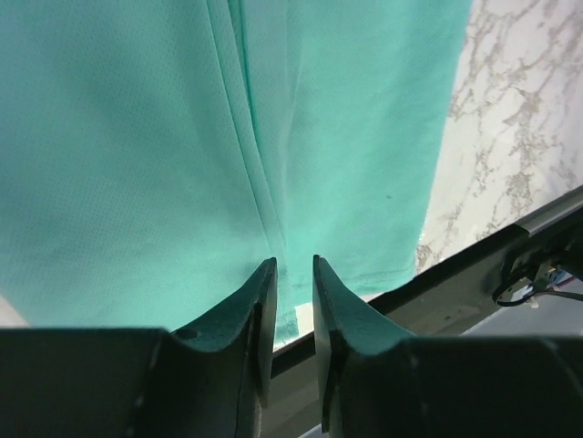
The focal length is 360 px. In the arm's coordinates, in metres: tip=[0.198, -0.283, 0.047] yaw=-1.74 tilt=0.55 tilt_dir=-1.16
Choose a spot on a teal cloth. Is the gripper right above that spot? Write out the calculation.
Teal cloth: pixel (189, 140)
Going straight down, the gripper lands at: (261, 225)
Offset right in the image ~ -0.027 m
Offset up in the image ~ 0.046 m
Image right, in the arm's axes = (cos(yaw), sin(yaw)) = (cos(-1.74), sin(-1.74)) = (-0.168, -0.986)
Image up, in the arm's axes = (-sin(yaw), cos(yaw)) = (0.986, -0.168)
Move = offset right * image right + offset up * image up = -0.027 * (-0.168, -0.986) + 0.046 * (0.986, -0.168) = (0.050, 0.019) m
Goal = tip + move = (0.198, -0.283) + (0.050, 0.019) = (0.248, -0.264) m
Distance to move = sqrt(0.050**2 + 0.019**2) = 0.053 m
Lined up (within 0.02 m)? 0.053 >= 0.02, so no
